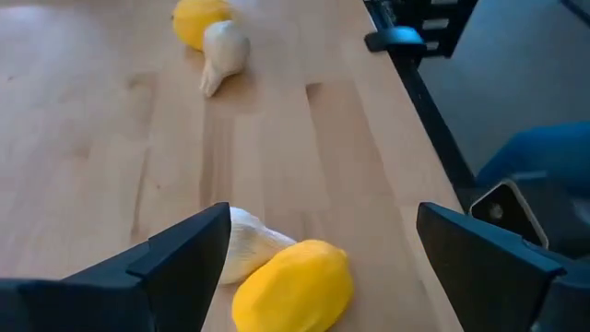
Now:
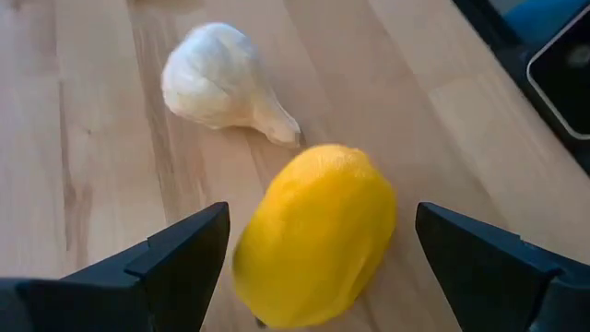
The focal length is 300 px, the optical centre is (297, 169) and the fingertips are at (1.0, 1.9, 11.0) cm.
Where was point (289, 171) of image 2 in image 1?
[282, 252]
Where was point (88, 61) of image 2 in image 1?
[169, 137]
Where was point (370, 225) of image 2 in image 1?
[326, 300]
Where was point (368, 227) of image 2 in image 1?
[324, 301]
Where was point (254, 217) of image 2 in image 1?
[255, 278]
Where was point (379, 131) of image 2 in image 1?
[358, 231]
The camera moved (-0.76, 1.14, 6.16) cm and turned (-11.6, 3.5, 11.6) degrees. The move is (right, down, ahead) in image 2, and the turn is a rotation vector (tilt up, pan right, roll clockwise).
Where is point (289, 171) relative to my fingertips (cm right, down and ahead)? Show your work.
Match in image 1: (282, 252)
Lens distortion: small
Without the rotation = (282, 252) rotated by (11.6, -3.5, -11.6) degrees = (275, 193)
Shift in y = 193 - 171 = 22 px
Pixels from centre = 193 - 169 = 24 px
Depth = (focal length · move down - pixels from centre · move ahead) / shift = (300 · 1.14 - 24 · 6.16) / 22 = (342 - 147.84) / 22 = 194.16 / 22 = 8.8 cm
Right of the camera = (x - centre x) · depth / focal length = (289 - 297) · 8.8 / 300 = -0.2 cm
Down from the camera = (y - centre y) · depth / focal length = (171 - 169) · 8.8 / 300 = 0.1 cm
From the fingertips = (right, down, depth) - fingertips = (-0.2, 0.1, 8.8) - (1.0, 1.9, 11.0) = (-1.2, -1.8, -2.2) cm
Would the fingertips close on that exact spot? no
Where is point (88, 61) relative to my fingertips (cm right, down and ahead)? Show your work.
Match in image 1: (169, 137)
Lens distortion: small
Without the rotation = (169, 137) rotated by (11.6, -3.5, -11.6) degrees = (131, 103)
Shift in x = 131 - 88 = 43 px
Pixels from centre = 131 - 297 = -166 px
Depth = (focal length · move right - pixels from centre · move ahead) / shift = (300 · (-0.76) - (-166) · 6.16) / 43 = (-228 - (-1022.56)) / 43 = 794.56 / 43 = 18.5 cm
Right of the camera ≈ -13.1 cm
Down from the camera ≈ -6.7 cm
From the fingertips = (right, down, depth) - fingertips = (-13.1, -6.7, 18.5) - (1.0, 1.9, 11.0) = (-14.1, -8.6, 7.5) cm
Would the fingertips close on that exact spot? no
